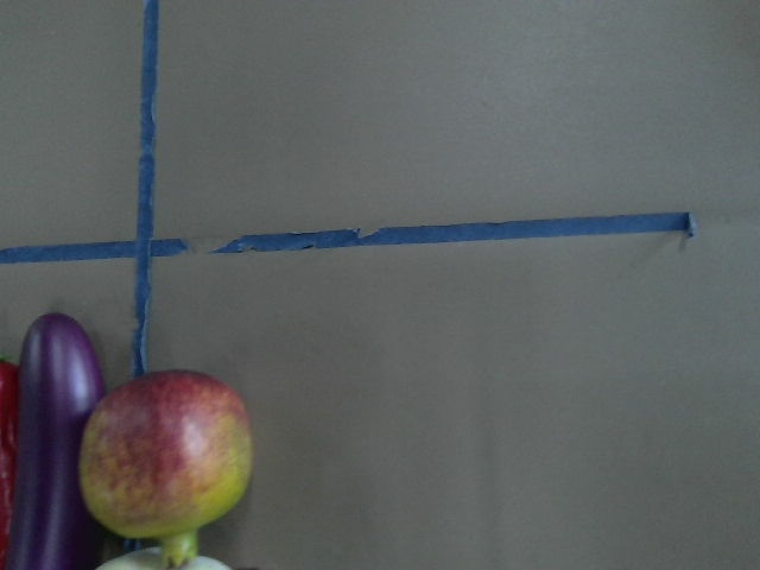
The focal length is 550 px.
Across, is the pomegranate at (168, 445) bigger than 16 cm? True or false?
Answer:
False
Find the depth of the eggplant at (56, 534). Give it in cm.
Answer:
26.7 cm
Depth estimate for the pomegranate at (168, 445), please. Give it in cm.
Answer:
23.2 cm
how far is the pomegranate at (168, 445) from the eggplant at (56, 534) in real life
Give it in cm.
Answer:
9.4 cm
